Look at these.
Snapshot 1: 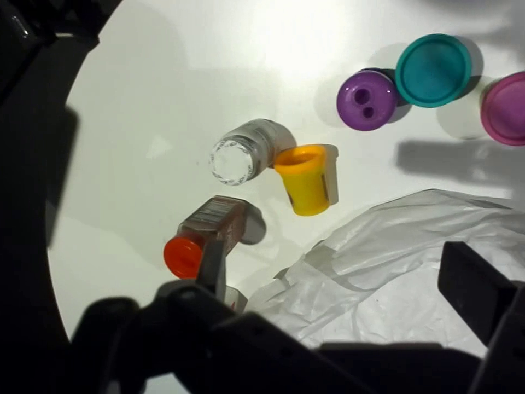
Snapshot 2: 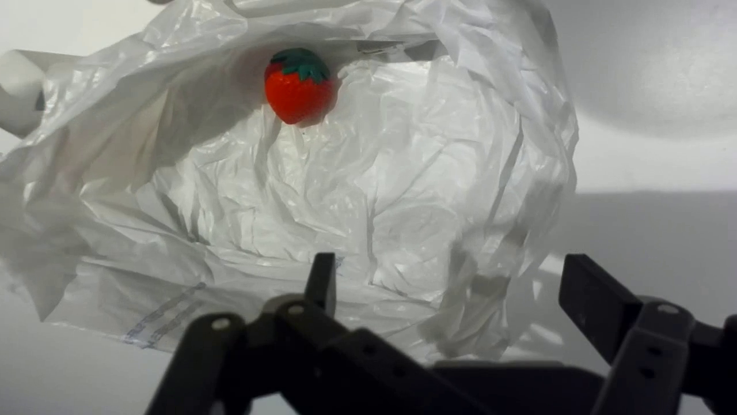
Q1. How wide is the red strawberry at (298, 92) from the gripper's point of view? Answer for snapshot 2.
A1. 4cm.

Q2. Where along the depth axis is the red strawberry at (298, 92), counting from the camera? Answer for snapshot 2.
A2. 27cm.

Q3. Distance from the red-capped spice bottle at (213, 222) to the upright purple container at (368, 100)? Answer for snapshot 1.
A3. 17cm.

